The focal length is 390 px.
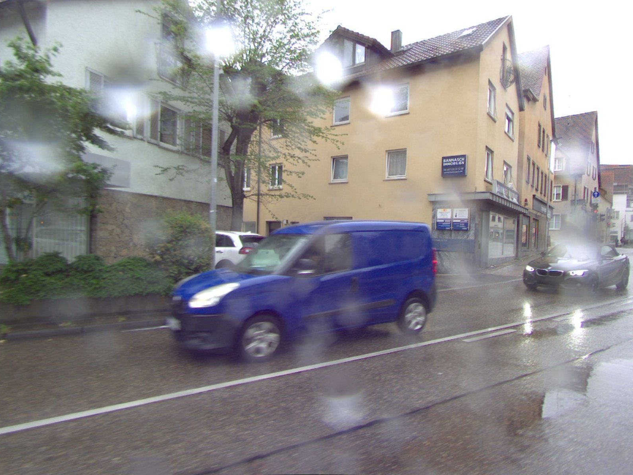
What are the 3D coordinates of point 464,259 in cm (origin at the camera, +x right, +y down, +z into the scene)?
(604, 87, 1590)

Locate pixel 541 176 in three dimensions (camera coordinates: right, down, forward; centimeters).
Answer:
(1744, -454, 3023)

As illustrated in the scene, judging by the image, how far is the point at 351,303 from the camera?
5579 mm

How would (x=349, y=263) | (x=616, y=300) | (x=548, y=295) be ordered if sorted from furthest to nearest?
(x=548, y=295) > (x=616, y=300) > (x=349, y=263)

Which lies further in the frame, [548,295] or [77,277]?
[548,295]

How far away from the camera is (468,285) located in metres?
12.0

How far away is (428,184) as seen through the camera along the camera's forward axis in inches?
664

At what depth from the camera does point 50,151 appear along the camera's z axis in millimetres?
6811

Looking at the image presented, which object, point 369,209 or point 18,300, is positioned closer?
point 18,300

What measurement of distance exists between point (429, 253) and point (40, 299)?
21.4 ft

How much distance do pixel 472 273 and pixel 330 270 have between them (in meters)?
11.3

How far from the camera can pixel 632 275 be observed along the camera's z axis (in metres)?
14.3

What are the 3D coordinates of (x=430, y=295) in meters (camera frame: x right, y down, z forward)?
(1.89, 0.92, 6.44)

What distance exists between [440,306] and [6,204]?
7.65 m

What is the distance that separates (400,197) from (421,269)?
1171 cm

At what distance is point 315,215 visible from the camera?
20.5 m

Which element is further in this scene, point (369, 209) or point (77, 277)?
point (369, 209)

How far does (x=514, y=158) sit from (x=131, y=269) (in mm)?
22897

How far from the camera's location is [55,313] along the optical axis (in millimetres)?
6532

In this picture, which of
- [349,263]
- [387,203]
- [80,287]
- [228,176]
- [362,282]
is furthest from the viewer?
[387,203]

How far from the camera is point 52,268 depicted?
6.67 metres

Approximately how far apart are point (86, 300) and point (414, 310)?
5623 millimetres

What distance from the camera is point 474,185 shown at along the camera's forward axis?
631 inches
